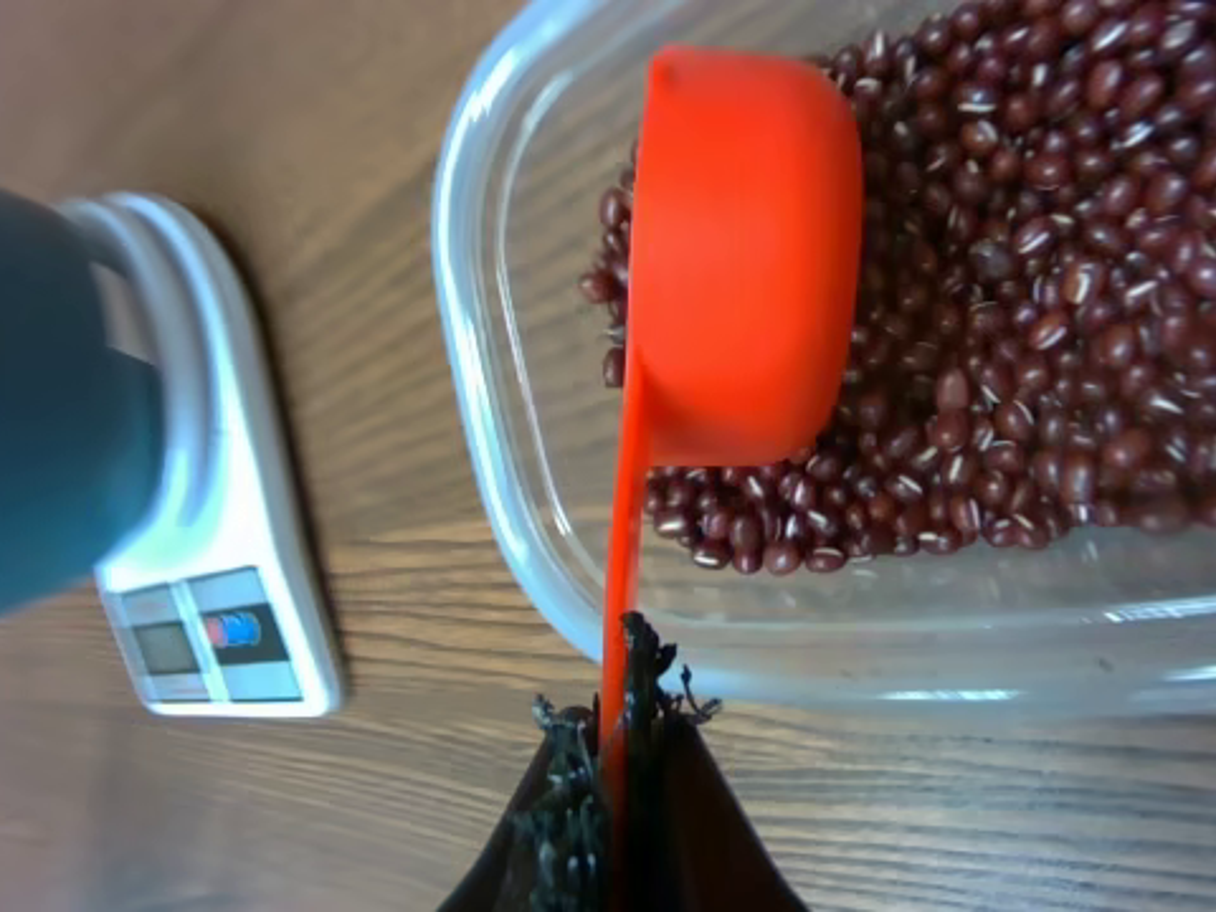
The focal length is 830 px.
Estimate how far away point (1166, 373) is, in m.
0.12
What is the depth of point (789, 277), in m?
0.10
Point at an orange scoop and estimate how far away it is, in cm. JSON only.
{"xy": [746, 236], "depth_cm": 10.3}
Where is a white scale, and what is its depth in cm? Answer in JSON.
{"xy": [206, 581], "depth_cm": 32.8}
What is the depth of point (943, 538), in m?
0.14
